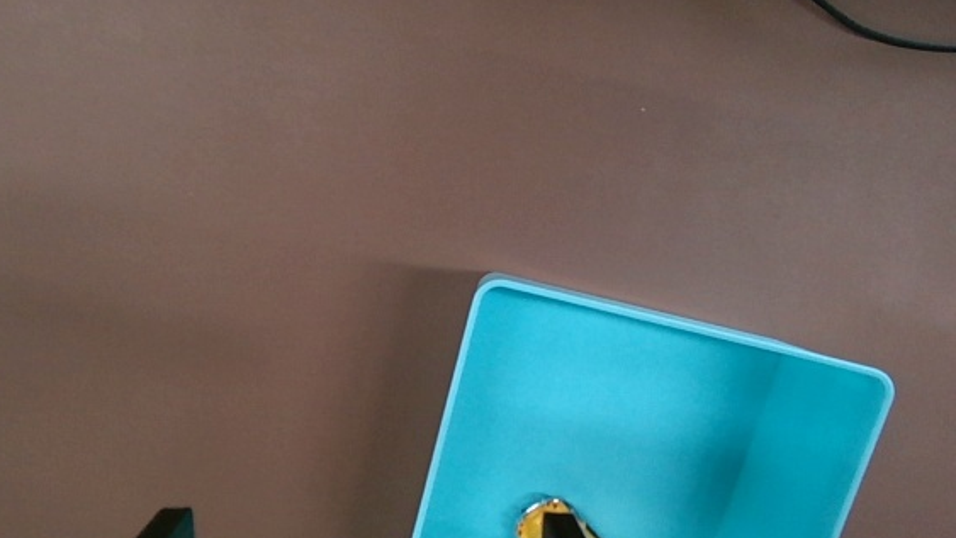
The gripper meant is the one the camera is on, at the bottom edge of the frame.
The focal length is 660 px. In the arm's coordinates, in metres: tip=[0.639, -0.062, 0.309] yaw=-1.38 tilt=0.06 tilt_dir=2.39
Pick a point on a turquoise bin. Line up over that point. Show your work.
Turquoise bin: at (708, 445)
Going straight down, the gripper lands at: (418, 313)
Offset right in the image ≈ 0.209 m
Offset up in the image ≈ -0.097 m
Image right, in the arm's axes = (cos(yaw), sin(yaw)) = (cos(-1.38), sin(-1.38)) = (0.190, -0.982)
Image up, in the arm's axes = (-sin(yaw), cos(yaw)) = (0.982, 0.190)
Move = offset right · image right + offset up · image up = 0.209 · (0.190, -0.982) + (-0.097) · (0.982, 0.190) = (-0.056, -0.224) m
New position = tip + move = (0.639, -0.062) + (-0.056, -0.224) = (0.583, -0.286) m
Length of the move = √((-0.056)² + (-0.224)²) = 0.231 m
Lined up before moving (within 0.02 m)? 0.231 ≥ 0.02, so no
